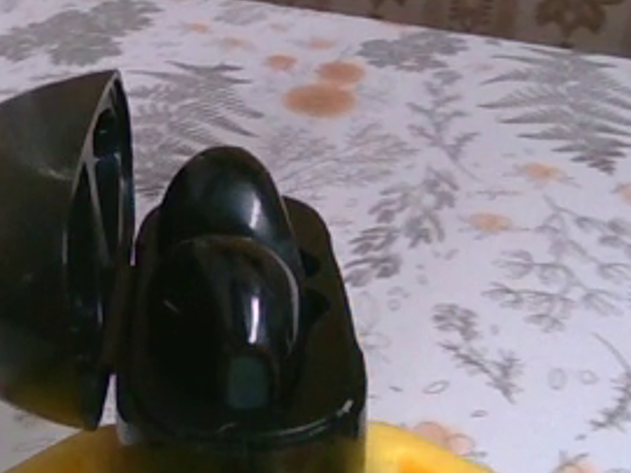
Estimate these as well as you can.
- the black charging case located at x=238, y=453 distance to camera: 2.6 in
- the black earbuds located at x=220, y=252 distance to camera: 2.8 in
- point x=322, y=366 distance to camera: 2.9 in
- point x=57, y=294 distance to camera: 2.4 in
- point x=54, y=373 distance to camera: 2.5 in
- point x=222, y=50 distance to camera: 22.7 in
